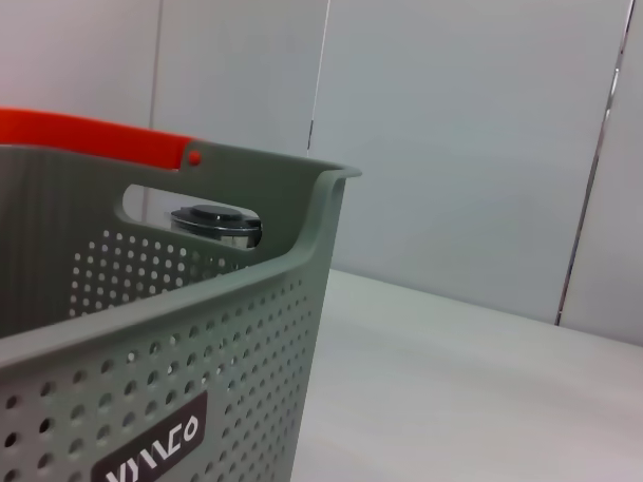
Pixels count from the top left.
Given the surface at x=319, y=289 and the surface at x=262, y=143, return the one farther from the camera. The surface at x=262, y=143.
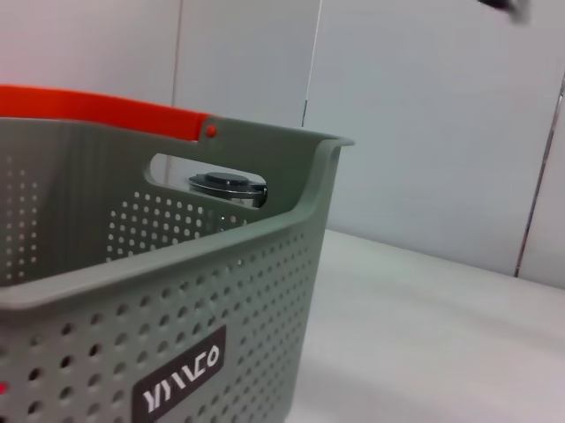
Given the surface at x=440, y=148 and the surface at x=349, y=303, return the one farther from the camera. The surface at x=440, y=148.
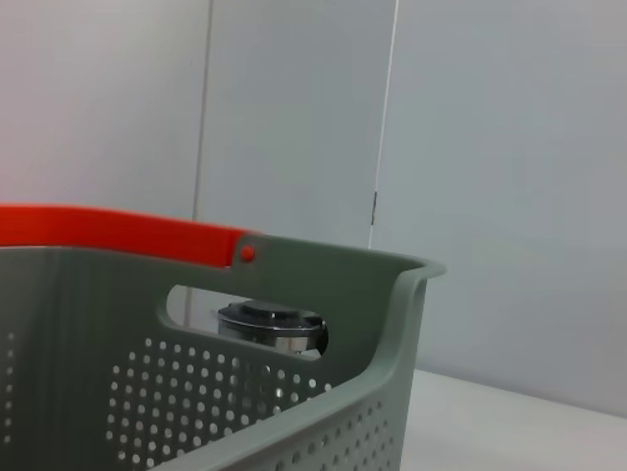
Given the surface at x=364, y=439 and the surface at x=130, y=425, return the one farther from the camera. The surface at x=130, y=425.
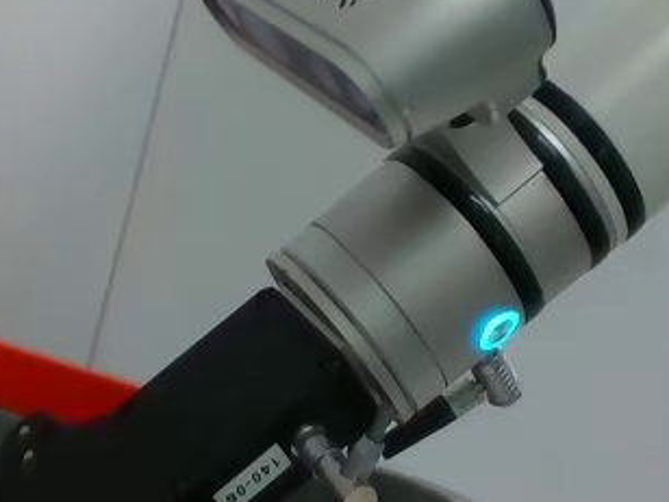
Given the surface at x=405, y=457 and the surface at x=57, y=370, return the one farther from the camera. The surface at x=405, y=457.
